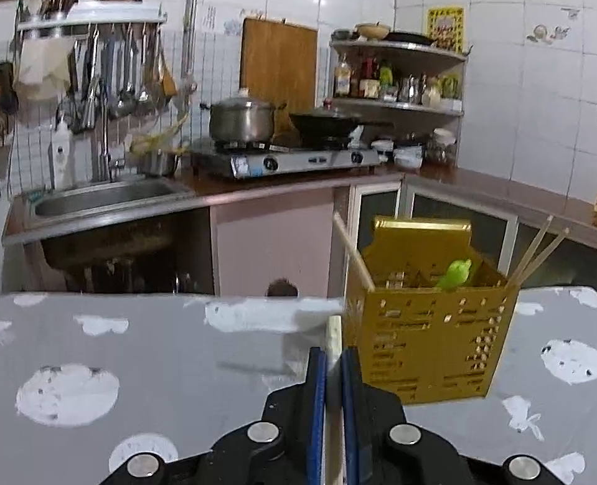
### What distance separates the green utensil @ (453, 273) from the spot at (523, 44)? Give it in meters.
approximately 1.89 meters

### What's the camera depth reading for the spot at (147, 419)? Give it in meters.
approximately 0.31 meters

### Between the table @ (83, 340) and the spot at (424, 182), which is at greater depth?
the spot at (424, 182)

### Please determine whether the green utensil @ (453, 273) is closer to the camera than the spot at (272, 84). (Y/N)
Y

